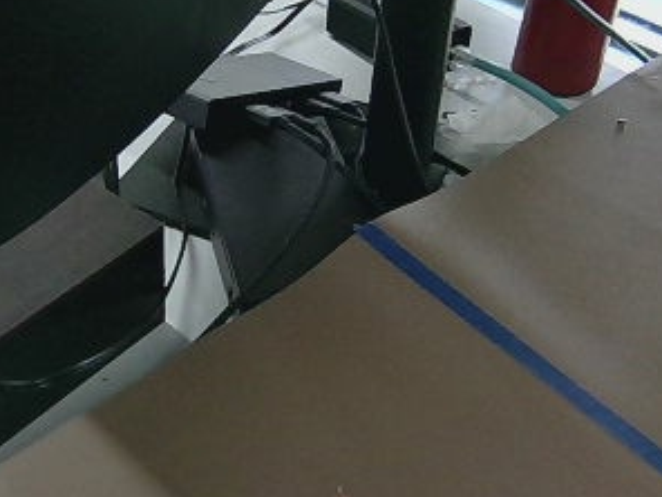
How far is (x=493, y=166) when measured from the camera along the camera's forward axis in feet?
1.692

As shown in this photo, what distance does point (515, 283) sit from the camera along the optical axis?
0.454 meters

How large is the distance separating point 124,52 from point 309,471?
7.19 inches

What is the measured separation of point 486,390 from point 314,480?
0.082 metres

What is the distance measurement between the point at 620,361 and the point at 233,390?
15.7 cm

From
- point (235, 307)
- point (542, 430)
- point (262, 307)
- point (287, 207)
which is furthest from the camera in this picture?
point (287, 207)

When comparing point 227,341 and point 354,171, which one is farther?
point 354,171

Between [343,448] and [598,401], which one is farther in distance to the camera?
[598,401]

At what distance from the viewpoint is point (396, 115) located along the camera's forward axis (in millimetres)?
570

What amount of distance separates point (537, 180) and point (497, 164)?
21mm

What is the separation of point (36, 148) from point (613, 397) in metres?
0.242

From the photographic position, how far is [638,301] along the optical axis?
456 mm

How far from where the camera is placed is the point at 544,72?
28.61 inches

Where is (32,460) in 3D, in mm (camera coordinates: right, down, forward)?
(-104, 74, 358)

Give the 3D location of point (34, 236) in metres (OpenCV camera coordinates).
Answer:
(-0.143, -0.006, 0.490)

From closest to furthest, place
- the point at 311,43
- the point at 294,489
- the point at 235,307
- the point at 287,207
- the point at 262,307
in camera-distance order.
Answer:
the point at 294,489
the point at 262,307
the point at 235,307
the point at 287,207
the point at 311,43

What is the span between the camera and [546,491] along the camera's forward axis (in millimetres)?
375

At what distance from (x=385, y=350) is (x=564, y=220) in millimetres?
127

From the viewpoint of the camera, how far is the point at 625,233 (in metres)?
0.489

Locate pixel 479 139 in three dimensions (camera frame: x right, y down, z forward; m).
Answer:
(0.092, -0.068, 0.646)

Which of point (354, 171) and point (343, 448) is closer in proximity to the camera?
point (343, 448)

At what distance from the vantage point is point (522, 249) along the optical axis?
472 millimetres

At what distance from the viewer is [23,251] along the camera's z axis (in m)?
0.482
